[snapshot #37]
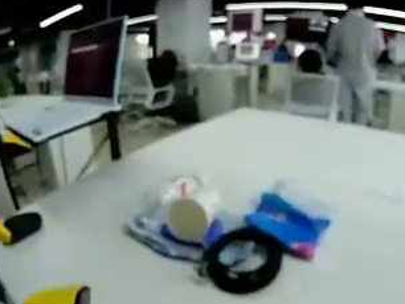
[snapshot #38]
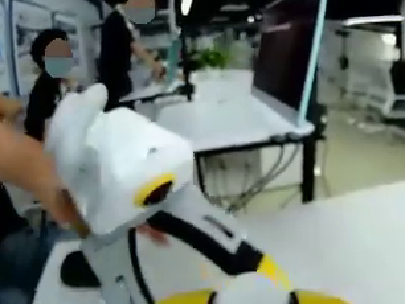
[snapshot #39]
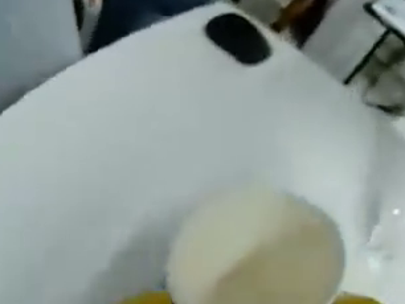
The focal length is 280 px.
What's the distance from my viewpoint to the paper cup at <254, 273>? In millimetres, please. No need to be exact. That's 91 mm.
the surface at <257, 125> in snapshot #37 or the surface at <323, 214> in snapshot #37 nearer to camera The closer one is the surface at <323, 214> in snapshot #37.
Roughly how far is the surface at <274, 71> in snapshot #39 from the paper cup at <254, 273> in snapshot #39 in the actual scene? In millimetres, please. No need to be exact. Looks like 312 mm.
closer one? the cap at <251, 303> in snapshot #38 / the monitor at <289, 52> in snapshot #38 Going with the cap.
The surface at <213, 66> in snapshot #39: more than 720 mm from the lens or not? nope
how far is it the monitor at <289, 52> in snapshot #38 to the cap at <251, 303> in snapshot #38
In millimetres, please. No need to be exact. The distance is about 460 mm.
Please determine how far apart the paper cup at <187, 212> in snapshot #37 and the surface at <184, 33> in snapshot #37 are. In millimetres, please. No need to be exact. They're about 5862 mm apart.
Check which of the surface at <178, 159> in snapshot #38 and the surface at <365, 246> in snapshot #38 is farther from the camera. The surface at <365, 246> in snapshot #38 lies farther out.
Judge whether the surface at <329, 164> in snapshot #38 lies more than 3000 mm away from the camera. nope
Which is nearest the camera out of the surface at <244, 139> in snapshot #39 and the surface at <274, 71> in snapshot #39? The surface at <244, 139> in snapshot #39 sits closer.
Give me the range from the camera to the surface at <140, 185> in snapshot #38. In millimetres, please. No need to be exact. About 137 mm from the camera.
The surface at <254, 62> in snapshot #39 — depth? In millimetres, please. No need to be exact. 344 mm or so.
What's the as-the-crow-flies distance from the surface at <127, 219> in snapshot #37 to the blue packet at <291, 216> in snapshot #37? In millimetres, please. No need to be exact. Straight line: 290 mm.
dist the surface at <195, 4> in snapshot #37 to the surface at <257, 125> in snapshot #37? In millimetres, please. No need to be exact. I get 5519 mm.
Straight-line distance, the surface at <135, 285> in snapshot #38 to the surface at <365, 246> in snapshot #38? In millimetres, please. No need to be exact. I'd say 337 mm.
